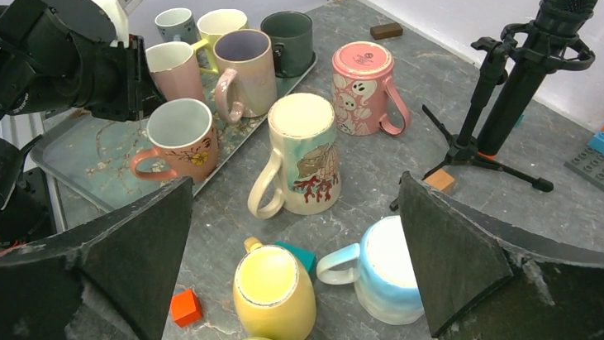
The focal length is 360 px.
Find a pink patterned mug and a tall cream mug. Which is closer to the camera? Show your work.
Pink patterned mug: pixel (363, 60), depth: about 49.5 cm
Tall cream mug: pixel (302, 170), depth: about 40.5 cm
Compare the depths: 40.5 < 49.5
Answer: tall cream mug
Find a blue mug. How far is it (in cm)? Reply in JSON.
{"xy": [382, 277], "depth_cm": 32.1}
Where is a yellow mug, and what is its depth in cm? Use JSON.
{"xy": [273, 285], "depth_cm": 30.7}
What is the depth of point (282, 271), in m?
0.315
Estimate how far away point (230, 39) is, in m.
0.544
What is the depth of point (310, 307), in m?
0.340
